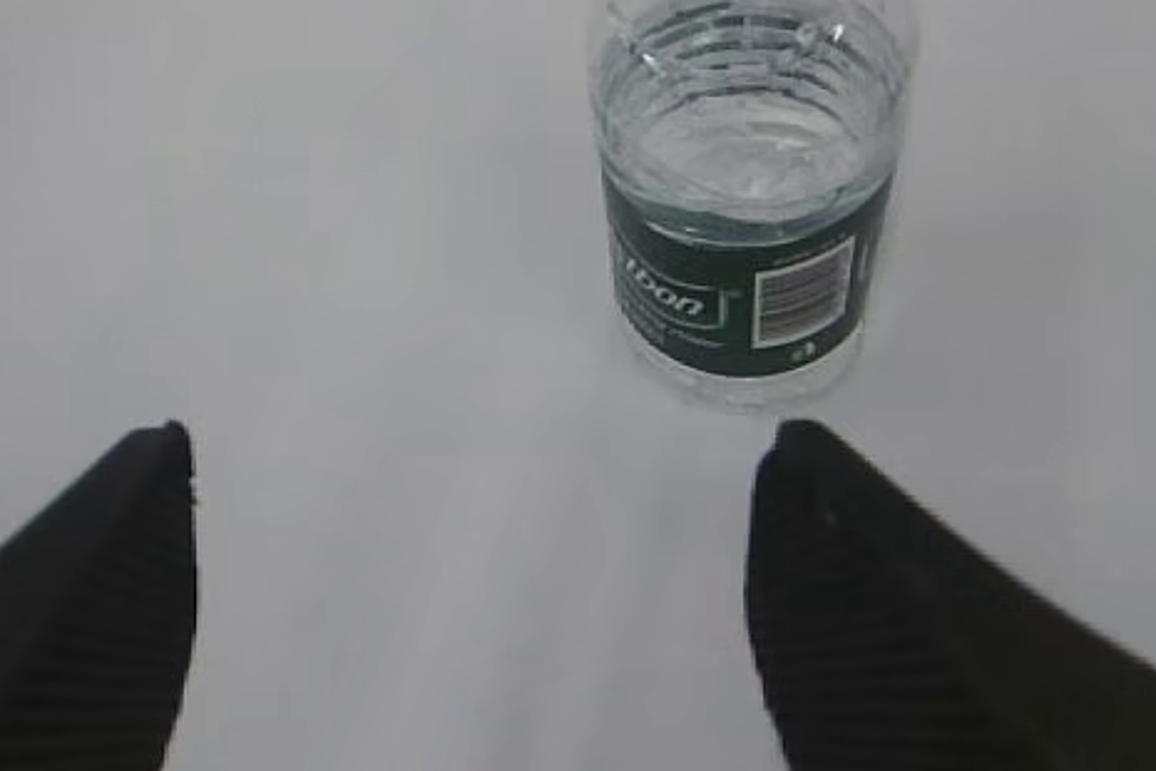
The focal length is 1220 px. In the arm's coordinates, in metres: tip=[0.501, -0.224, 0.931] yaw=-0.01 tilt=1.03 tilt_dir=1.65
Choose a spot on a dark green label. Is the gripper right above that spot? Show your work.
Dark green label: pixel (734, 312)
Where the gripper would land: (557, 762)
Offset right in the image ≈ 0.043 m
Offset up in the image ≈ 0.072 m
Image right, in the arm's axes = (cos(yaw), sin(yaw)) = (cos(-0.01), sin(-0.01)) = (1.000, -0.010)
Image up, in the arm's axes = (-sin(yaw), cos(yaw)) = (0.010, 1.000)
Move = offset right · image right + offset up · image up = 0.043 · (1.000, -0.010) + 0.072 · (0.010, 1.000) = (0.044, 0.072) m
Goal = tip + move = (0.501, -0.224) + (0.044, 0.072) = (0.545, -0.152) m
Distance to move = √(0.044² + 0.072²) = 0.084 m
Lined up (within 0.02 m)? 0.084 ≥ 0.02, so no
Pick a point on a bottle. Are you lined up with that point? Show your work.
Bottle: pixel (756, 38)
Where the gripper would land: (557, 762)
Offset right in the image ≈ 0.046 m
Offset up in the image ≈ 0.091 m
Image right, in the arm's axes = (cos(yaw), sin(yaw)) = (cos(-0.01), sin(-0.01)) = (1.000, -0.010)
Image up, in the arm's axes = (-sin(yaw), cos(yaw)) = (0.010, 1.000)
Move = offset right · image right + offset up · image up = 0.046 · (1.000, -0.010) + 0.091 · (0.010, 1.000) = (0.047, 0.091) m
Goal = tip + move = (0.501, -0.224) + (0.047, 0.091) = (0.548, -0.133) m
Distance to move = √(0.047² + 0.091²) = 0.102 m
Lined up (within 0.02 m)? 0.102 ≥ 0.02, so no
